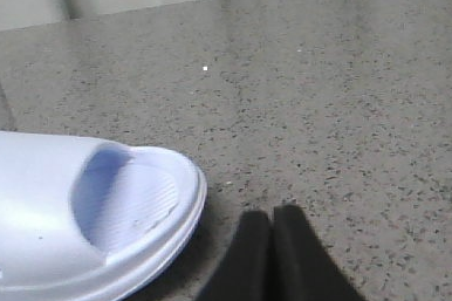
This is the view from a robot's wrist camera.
**Question:** Find the left/right offset of the slipper relative to the tips of the gripper. (Unit: inches) Format: JSON Positive means right.
**Answer:** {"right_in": -4}

**Question:** Along the approach direction, how far must the gripper still advance to reach the slipper in inches? Format: JSON
**Answer:** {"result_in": 3}

